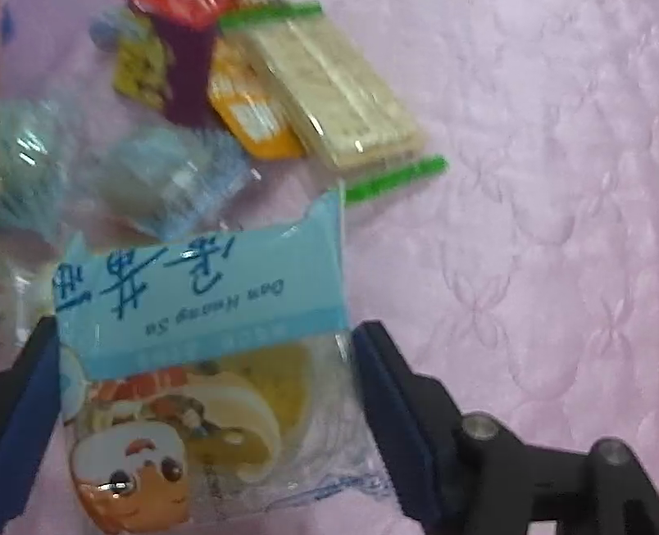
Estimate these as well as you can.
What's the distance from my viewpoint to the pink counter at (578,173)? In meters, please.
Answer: Approximately 0.245 meters
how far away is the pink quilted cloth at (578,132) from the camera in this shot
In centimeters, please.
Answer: Approximately 25.7 centimeters
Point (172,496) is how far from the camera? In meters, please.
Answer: Approximately 0.093 meters
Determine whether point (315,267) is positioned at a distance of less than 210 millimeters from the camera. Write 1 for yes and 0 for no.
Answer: 1
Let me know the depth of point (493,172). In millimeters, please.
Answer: Approximately 242 millimeters
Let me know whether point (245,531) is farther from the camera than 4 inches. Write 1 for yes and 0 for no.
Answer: 1
